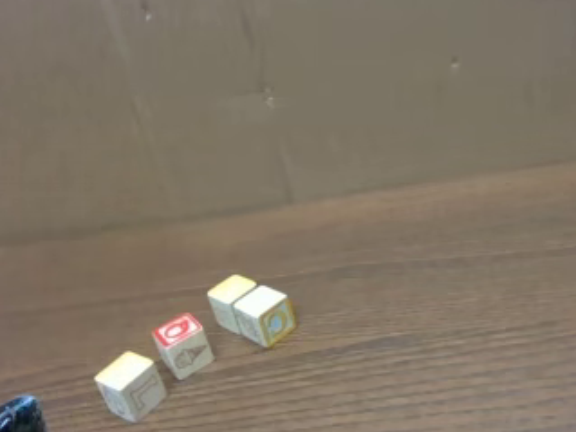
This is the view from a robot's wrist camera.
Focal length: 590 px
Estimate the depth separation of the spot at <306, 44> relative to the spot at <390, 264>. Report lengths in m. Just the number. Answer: 0.096
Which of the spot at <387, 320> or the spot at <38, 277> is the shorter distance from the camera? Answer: spot at <387, 320>
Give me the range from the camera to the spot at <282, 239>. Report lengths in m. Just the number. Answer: 0.586
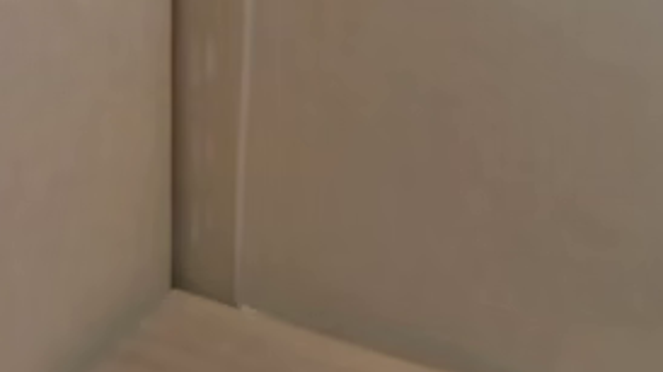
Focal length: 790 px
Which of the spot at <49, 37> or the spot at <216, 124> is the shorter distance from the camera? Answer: spot at <49, 37>
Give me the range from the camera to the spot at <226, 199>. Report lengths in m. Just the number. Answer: 0.990
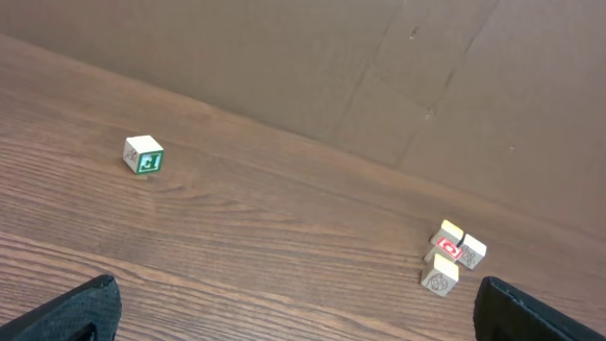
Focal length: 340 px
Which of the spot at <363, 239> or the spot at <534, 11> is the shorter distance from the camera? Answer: spot at <363, 239>
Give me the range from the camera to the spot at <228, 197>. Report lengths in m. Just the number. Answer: 0.393
